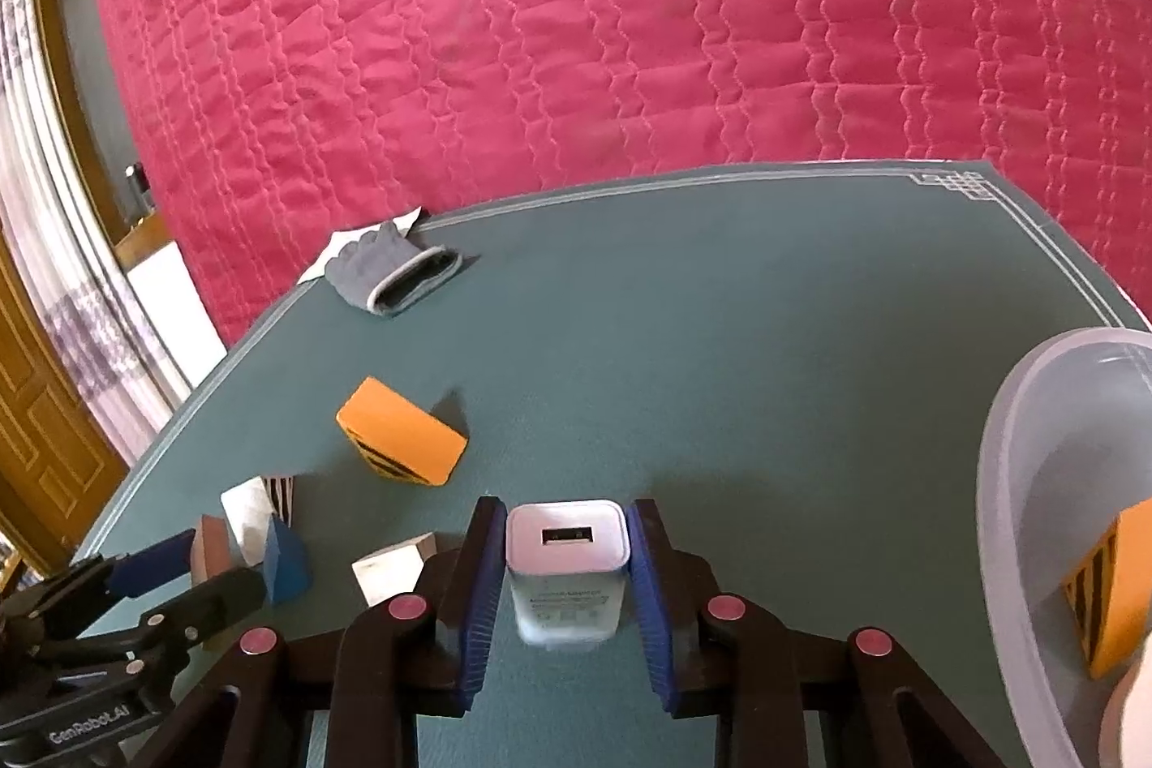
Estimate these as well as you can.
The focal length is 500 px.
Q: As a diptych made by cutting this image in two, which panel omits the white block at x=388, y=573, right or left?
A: Right.
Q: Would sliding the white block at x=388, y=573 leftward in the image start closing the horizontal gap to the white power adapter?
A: No.
